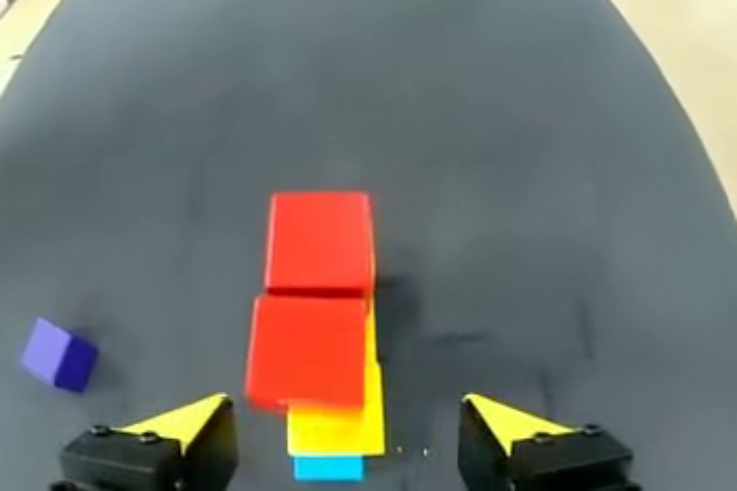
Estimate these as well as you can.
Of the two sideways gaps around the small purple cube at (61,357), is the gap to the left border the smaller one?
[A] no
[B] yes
B
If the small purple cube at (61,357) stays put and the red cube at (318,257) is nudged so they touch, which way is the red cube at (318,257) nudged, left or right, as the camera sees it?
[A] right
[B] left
B
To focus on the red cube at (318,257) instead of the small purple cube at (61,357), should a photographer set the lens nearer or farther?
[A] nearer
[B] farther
A
